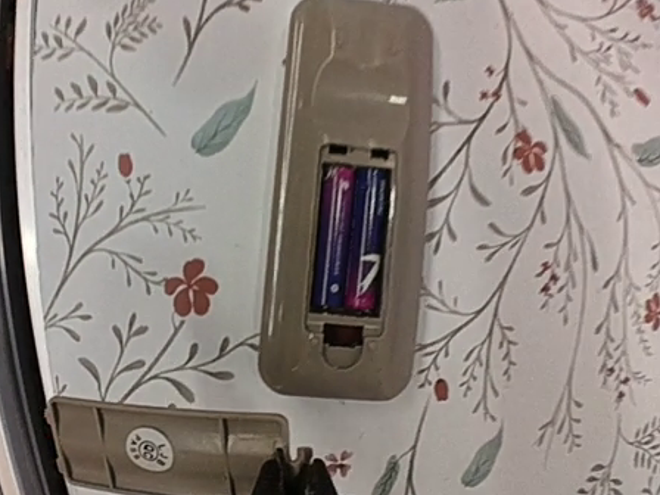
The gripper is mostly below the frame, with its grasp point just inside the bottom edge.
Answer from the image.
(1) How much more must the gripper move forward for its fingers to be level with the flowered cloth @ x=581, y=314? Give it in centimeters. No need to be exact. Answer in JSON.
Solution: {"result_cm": 7}
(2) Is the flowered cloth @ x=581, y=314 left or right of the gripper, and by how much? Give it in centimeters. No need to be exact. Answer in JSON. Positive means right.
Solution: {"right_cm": 11}
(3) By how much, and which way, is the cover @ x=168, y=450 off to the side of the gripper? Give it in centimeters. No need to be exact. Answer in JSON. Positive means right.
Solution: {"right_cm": -3}
